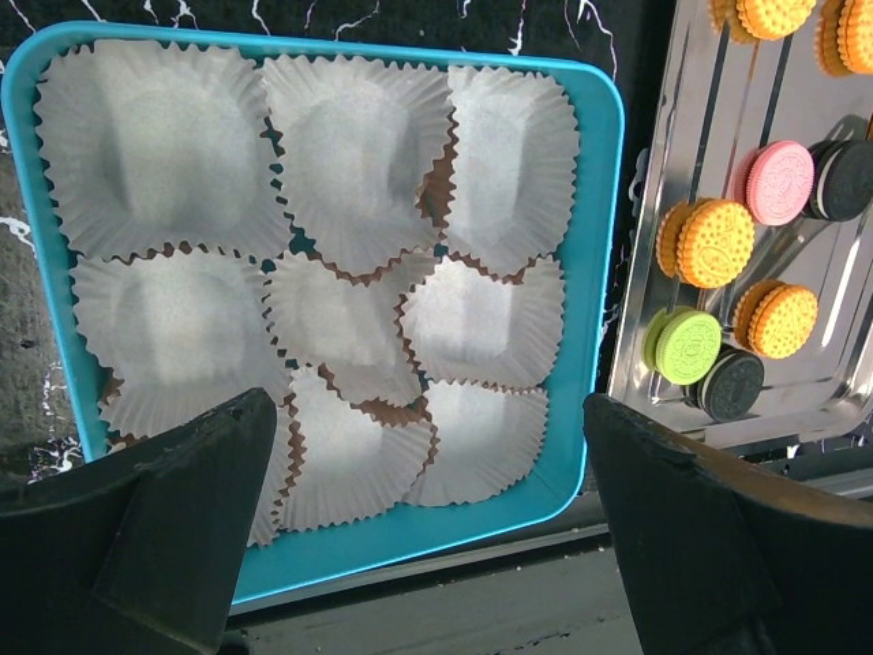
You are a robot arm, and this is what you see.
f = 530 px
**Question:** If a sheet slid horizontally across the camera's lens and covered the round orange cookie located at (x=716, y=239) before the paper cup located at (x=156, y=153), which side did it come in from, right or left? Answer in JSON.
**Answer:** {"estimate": "right"}

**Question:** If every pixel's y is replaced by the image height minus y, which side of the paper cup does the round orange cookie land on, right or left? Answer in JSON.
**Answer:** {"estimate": "right"}

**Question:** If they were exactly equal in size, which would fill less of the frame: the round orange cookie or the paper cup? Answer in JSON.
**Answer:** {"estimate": "the round orange cookie"}

